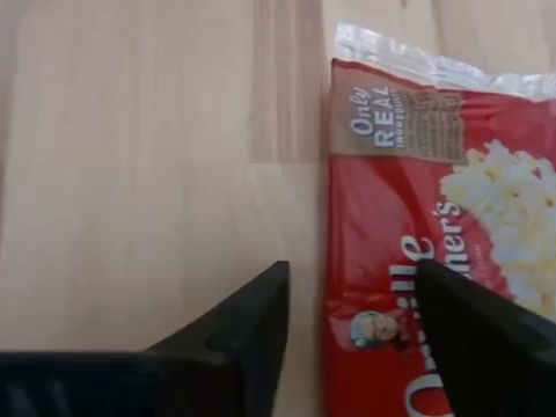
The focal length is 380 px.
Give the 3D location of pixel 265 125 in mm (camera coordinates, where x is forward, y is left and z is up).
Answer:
(113, 3, 25)

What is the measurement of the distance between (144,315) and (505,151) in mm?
119

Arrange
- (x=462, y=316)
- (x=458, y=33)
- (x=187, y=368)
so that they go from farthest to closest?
(x=458, y=33) → (x=462, y=316) → (x=187, y=368)

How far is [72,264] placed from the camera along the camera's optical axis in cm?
9.7

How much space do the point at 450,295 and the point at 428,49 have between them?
89mm

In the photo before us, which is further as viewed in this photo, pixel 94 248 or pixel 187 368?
pixel 94 248

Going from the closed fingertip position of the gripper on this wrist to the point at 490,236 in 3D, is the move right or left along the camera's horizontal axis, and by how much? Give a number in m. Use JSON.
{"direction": "right", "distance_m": 0.044}

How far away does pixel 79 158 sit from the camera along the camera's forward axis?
0.345 feet

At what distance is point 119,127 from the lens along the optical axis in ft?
0.354

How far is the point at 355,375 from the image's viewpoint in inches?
3.91

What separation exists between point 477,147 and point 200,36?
0.305ft

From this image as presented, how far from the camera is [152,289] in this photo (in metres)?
0.099

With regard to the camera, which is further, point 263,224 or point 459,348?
point 263,224

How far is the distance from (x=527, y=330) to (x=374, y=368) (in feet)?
0.160

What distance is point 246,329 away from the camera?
66 millimetres

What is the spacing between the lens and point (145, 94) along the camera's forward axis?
0.363 ft

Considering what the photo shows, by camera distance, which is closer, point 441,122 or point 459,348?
point 459,348

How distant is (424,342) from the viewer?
0.102 m

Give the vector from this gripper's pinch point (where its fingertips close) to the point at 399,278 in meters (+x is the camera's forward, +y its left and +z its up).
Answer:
(-0.004, -0.013, -0.001)

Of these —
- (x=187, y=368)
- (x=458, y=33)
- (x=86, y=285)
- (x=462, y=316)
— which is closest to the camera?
(x=187, y=368)

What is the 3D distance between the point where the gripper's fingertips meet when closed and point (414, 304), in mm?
19

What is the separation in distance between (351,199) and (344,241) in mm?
12

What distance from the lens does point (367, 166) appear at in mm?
109

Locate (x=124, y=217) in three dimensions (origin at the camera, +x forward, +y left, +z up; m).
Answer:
(0.102, 0.040, -0.002)

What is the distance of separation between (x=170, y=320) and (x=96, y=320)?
0.056ft

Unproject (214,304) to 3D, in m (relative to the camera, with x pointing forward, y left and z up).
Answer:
(0.101, 0.016, -0.025)

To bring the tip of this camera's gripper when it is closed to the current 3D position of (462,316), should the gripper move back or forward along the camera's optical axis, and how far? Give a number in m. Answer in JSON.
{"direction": "back", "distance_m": 0.033}
